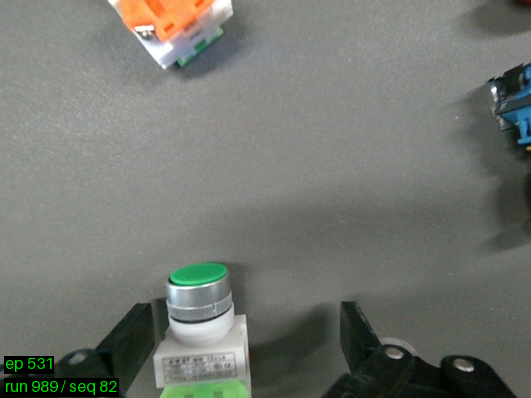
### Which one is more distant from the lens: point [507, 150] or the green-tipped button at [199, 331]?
point [507, 150]

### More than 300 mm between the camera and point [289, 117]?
No.

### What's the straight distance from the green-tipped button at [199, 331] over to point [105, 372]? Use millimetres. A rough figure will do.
43

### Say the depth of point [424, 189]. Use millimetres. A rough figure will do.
156

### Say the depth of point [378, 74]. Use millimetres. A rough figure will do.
148

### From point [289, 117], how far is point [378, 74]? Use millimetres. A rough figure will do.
45

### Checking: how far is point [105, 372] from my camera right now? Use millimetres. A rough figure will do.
93

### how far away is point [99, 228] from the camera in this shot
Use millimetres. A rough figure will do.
150

